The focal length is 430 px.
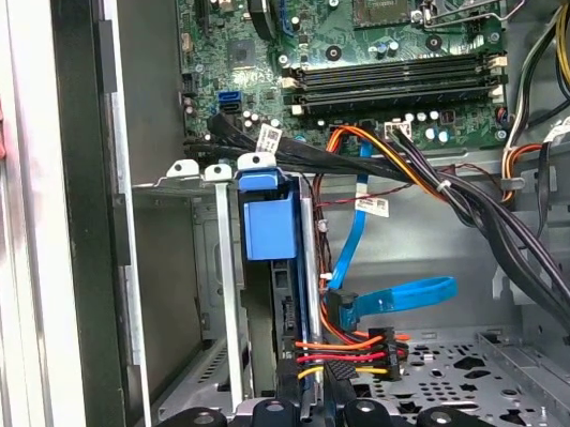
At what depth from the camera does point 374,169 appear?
0.271 m

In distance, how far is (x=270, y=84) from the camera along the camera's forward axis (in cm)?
33.1

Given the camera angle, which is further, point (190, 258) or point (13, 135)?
point (13, 135)

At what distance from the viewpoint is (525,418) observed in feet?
0.699

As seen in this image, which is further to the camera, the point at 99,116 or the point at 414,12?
the point at 414,12

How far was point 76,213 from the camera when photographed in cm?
18.2

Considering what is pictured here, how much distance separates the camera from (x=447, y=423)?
104mm

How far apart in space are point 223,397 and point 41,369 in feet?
0.793

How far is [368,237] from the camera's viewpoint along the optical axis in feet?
1.126

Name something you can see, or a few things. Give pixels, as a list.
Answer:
- blue cable (394,296)

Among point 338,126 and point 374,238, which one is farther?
point 374,238

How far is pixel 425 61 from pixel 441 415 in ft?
0.887

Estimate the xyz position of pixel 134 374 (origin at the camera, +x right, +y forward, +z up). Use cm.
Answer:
(-6.7, 18.8, -7.2)

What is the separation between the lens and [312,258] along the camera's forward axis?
0.200 m

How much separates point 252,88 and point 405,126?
121 millimetres

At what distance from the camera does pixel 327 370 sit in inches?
6.05

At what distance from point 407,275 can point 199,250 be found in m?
0.170

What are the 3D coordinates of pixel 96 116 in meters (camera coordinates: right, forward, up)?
(-0.080, 0.181, 0.042)
